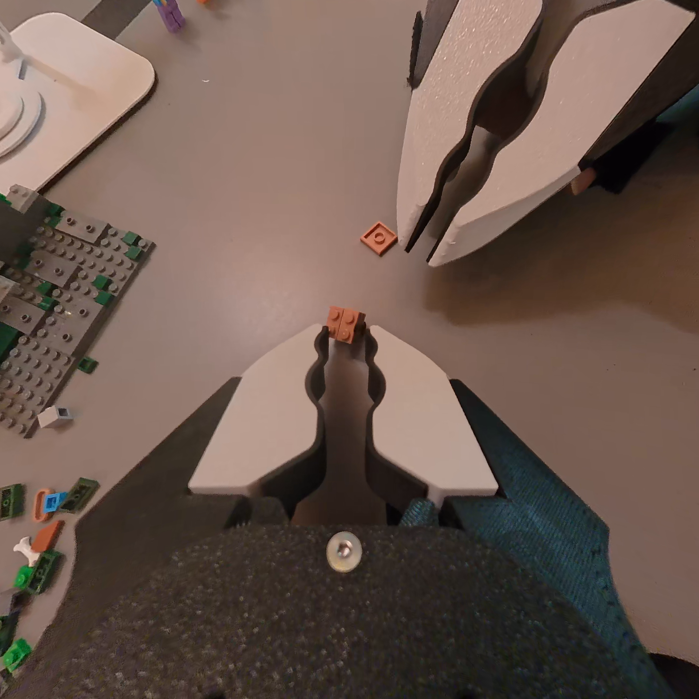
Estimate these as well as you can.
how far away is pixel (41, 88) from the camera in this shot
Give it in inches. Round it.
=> 9
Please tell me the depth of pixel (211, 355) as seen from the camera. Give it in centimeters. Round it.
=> 16
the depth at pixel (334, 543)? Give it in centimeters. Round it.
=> 5
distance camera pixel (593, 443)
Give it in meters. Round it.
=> 0.13
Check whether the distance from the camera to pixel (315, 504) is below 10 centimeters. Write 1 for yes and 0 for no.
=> 0
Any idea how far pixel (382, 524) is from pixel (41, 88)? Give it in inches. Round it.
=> 16
